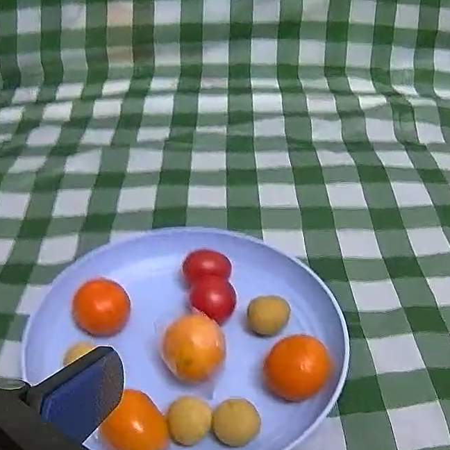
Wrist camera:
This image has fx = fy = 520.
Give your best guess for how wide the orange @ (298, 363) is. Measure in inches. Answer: 1.4 in, roughly.
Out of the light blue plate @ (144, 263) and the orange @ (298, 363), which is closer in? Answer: The orange, I think.
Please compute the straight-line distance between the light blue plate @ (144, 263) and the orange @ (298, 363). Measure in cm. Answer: Roughly 15.0 cm.
